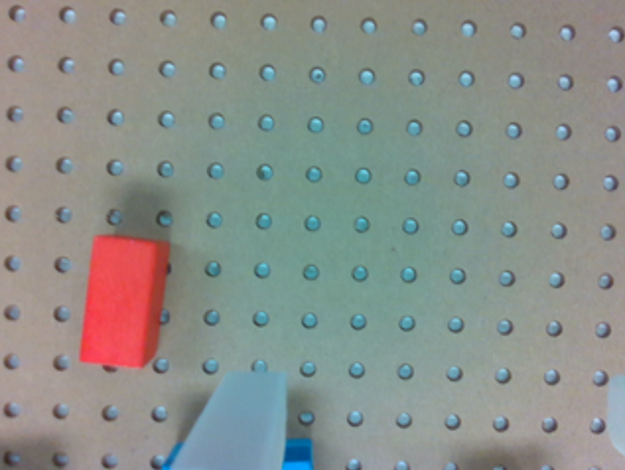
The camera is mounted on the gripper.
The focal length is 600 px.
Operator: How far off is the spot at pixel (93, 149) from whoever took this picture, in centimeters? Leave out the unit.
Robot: 30.6
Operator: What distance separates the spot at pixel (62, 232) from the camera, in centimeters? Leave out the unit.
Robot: 30.7
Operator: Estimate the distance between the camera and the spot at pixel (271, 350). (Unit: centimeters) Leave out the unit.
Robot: 30.9
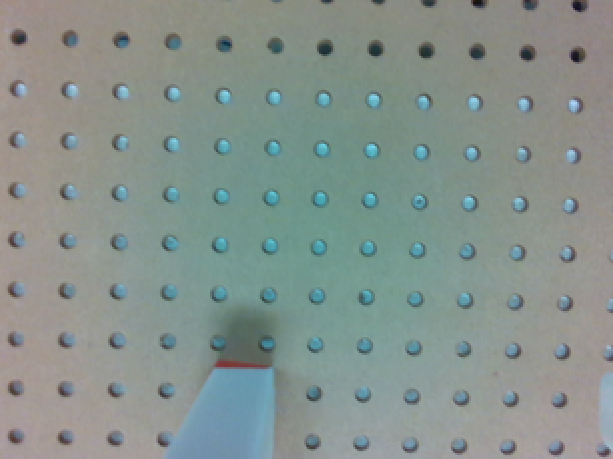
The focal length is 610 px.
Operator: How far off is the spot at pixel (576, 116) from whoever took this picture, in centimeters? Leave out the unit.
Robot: 30.8
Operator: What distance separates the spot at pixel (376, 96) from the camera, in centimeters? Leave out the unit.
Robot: 30.9
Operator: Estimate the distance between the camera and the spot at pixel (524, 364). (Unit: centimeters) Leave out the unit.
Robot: 31.3
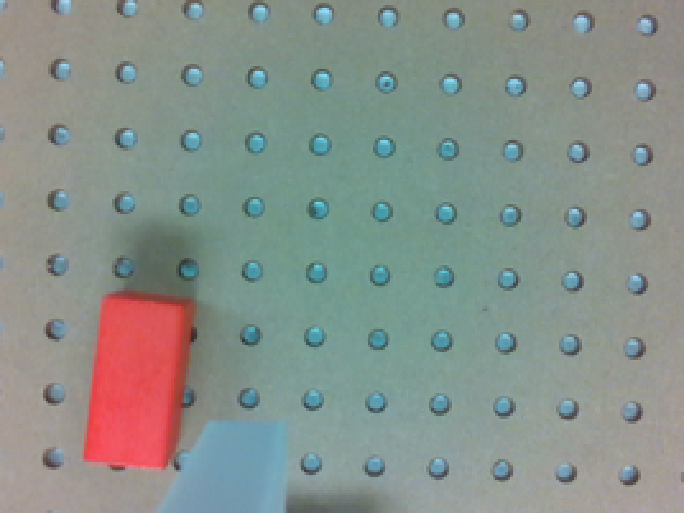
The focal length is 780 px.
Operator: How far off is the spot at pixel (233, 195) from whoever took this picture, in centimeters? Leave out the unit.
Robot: 30.3
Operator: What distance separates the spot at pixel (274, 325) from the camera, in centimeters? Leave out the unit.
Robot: 30.5
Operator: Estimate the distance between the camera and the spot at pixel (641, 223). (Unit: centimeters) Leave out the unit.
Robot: 31.0
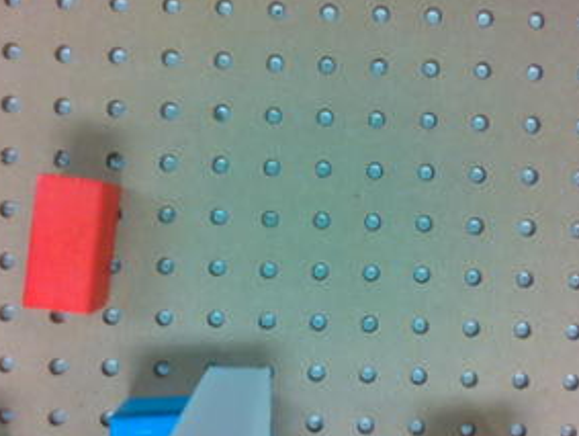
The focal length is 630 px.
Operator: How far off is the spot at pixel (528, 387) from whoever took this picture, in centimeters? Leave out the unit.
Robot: 30.4
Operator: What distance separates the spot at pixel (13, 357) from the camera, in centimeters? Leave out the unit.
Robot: 30.5
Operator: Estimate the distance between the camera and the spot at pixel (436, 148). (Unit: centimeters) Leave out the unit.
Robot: 30.2
